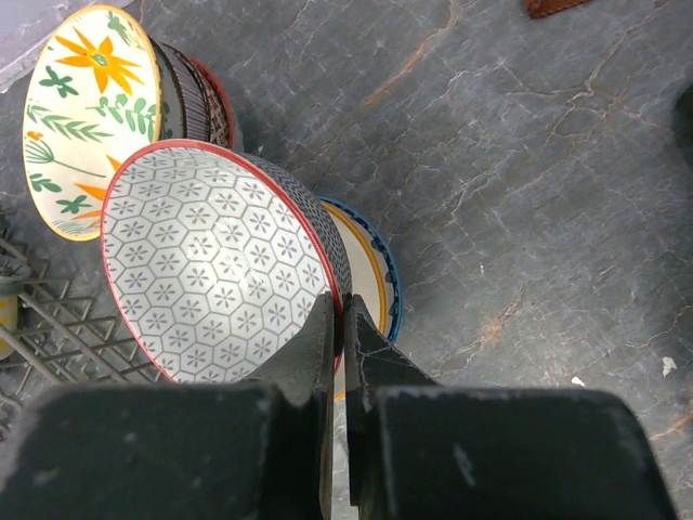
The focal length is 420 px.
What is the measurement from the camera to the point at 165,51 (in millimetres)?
210

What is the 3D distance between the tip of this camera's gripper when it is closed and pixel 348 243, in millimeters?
53

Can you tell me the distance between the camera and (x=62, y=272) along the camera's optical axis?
0.360m

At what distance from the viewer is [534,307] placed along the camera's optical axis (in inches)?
10.03

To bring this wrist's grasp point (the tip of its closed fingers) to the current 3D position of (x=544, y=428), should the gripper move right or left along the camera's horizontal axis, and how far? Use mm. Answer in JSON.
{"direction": "right", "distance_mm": 17}

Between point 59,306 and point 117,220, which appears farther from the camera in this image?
point 59,306

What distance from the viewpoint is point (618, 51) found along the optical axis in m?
0.240

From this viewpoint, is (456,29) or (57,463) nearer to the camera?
(57,463)

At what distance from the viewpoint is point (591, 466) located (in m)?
0.031

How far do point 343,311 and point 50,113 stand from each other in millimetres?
238

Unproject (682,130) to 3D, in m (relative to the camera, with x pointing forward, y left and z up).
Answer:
(0.232, -0.186, 0.072)

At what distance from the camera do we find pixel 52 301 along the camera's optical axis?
1.154 ft

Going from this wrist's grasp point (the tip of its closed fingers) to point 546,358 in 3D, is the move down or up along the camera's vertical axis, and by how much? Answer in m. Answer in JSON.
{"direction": "down", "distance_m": 0.041}

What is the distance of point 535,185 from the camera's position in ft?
0.832

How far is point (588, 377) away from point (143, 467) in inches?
10.75

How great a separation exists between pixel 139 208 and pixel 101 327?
0.737 feet

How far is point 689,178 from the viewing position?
0.759 ft

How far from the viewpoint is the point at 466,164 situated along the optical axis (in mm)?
265

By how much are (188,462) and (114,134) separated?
0.292 m

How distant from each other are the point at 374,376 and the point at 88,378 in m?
0.358

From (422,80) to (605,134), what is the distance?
114 mm

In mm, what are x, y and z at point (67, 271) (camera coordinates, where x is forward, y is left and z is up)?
(358, 238, -9)

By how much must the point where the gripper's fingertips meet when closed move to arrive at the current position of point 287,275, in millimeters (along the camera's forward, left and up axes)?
(31, 23, 11)

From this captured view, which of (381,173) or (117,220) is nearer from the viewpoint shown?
(117,220)

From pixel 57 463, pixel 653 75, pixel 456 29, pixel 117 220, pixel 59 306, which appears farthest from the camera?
pixel 59 306

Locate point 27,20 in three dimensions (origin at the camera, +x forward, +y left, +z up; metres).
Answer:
(0.325, 0.247, 0.187)

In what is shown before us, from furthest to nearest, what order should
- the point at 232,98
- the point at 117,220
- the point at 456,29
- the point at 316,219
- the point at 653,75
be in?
the point at 232,98, the point at 456,29, the point at 653,75, the point at 117,220, the point at 316,219
